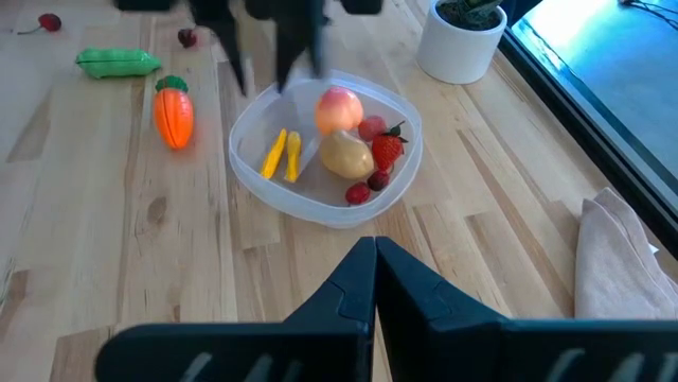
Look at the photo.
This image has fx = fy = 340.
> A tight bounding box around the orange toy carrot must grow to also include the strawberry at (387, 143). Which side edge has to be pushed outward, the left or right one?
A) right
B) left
A
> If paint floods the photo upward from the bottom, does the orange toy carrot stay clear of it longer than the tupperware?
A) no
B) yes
B
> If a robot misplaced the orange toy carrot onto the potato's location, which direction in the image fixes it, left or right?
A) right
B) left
B
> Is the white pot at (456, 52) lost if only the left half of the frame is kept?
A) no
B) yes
B
